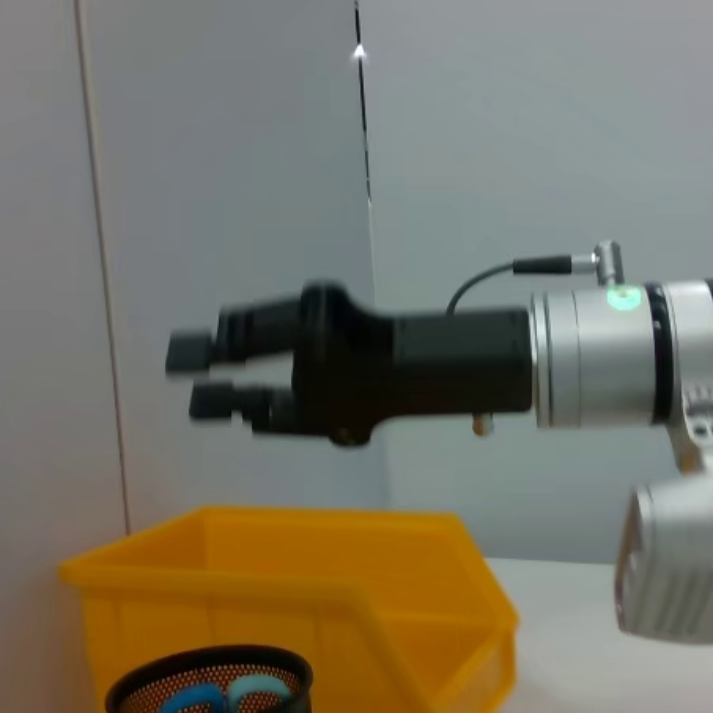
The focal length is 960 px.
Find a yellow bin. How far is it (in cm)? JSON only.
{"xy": [323, 606], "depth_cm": 46.0}
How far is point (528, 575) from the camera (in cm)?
84.4
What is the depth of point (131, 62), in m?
0.624
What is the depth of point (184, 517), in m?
0.631
